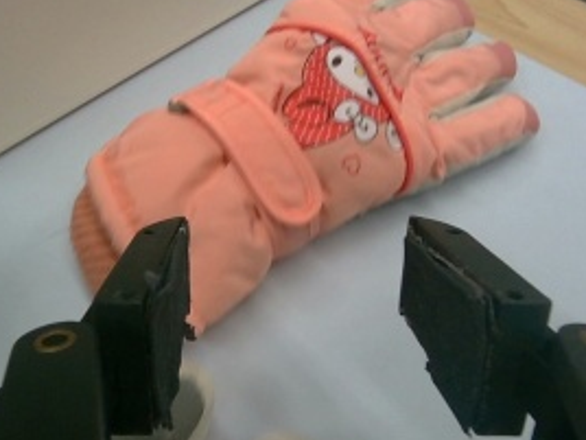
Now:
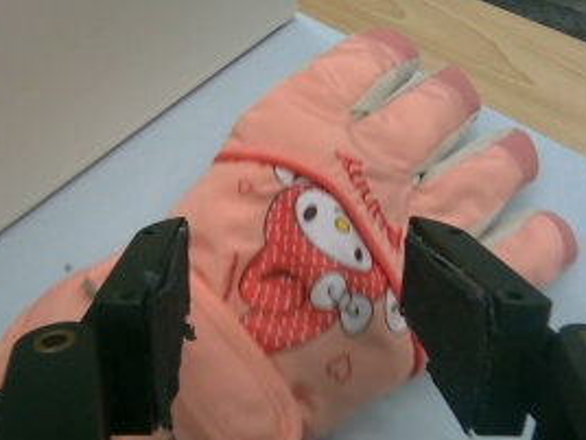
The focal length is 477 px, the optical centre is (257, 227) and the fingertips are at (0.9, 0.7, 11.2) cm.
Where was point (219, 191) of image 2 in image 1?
[271, 46]
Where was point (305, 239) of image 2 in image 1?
[331, 78]
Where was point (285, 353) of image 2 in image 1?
[313, 148]
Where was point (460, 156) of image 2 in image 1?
[453, 49]
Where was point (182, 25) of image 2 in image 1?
out of view
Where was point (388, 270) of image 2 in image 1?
[390, 108]
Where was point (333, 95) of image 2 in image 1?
out of view
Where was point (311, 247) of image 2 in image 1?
[335, 83]
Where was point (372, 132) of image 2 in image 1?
[386, 21]
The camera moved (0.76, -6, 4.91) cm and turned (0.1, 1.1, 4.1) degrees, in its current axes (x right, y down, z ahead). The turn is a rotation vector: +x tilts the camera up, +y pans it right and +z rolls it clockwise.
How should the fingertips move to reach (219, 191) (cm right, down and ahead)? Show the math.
Match in image 1: (271, 46)
Lens distortion: small
Corrected for the turn = (271, 46) rotated by (-0.1, -1.1, -4.1) degrees = (249, 47)
Parallax in y = 47 − 191 = -144 px
Pixels from centre = 47 − 227 = -180 px
Depth = (focal length × move down − pixels from centre × move ahead) / parallax = (477 × (-6) − (-180) × 4.91) / (-144) = (-2862 − (-883.8)) / (-144) = -1978.2 / (-144) = 13.7 cm
Right of the camera = (x − centre x) × depth / focal length = (219 − 257) × 13.7 / 477 = -1.1 cm
Down from the camera = (y − centre y) × depth / focal length = (191 − 227) × 13.7 / 477 = -1.0 cm
From the fingertips = (right, down, depth) − fingertips = (-1.1, -1.0, 13.7) − (0.9, 0.7, 11.2) = (-2.0, -1.7, 2.5) cm
Between the fingers? no
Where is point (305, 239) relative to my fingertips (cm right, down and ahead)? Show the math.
Match in image 1: (331, 78)
Lens distortion: small
Corrected for the turn = (331, 78) rotated by (-0.1, -1.1, -4.1) degrees = (311, 75)
Parallax in y = 75 − 239 = -164 px
Pixels from centre = 75 − 227 = -152 px
Depth = (focal length × move down − pixels from centre × move ahead) / parallax = (477 × (-6) − (-152) × 4.91) / (-164) = (-2862 − (-746.32)) / (-164) = -2115.68 / (-164) = 12.9 cm
Right of the camera = (x − centre x) × depth / focal length = (305 − 257) × 12.9 / 477 = 1.3 cm
Down from the camera = (y − centre y) × depth / focal length = (239 − 227) × 12.9 / 477 = 0.3 cm
From the fingertips = (right, down, depth) − fingertips = (1.3, 0.3, 12.9) − (0.9, 0.7, 11.2) = (0.4, -0.4, 1.7) cm
Between the fingers? no
